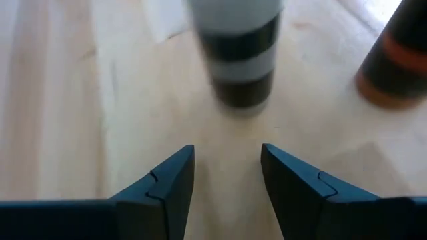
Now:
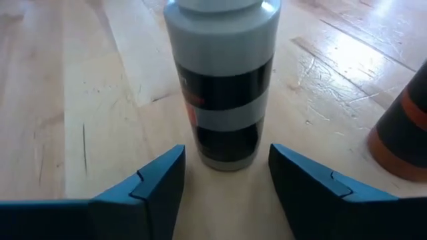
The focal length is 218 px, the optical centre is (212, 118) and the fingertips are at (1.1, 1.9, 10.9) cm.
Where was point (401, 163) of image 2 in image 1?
[382, 97]
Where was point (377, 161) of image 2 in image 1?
[362, 94]
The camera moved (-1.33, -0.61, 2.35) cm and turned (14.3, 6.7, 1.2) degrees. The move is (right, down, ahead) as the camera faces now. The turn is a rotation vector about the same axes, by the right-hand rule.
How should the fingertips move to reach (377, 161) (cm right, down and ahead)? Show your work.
Match in image 1: (362, 94)
Lens distortion: small
Without the rotation = (362, 94) rotated by (-14.3, -6.7, -1.2) degrees = (327, 146)
Parallax in x = 327 - 377 = -50 px
Pixels from centre = 327 - 212 = 115 px
Depth = (focal length · move right - pixels from centre · move ahead) / parallax = (218 · (-1.33) - 115 · 2.35) / (-50) = (-289.94 - 270.25) / (-50) = -560.19 / (-50) = 11.2 cm
Right of the camera ≈ 8.6 cm
Down from the camera ≈ 2.3 cm
Offset = (right, down, depth) - fingertips = (8.6, 2.3, 11.2) - (1.1, 1.9, 10.9) = (7.5, 0.4, 0.3) cm
Between the fingers? no
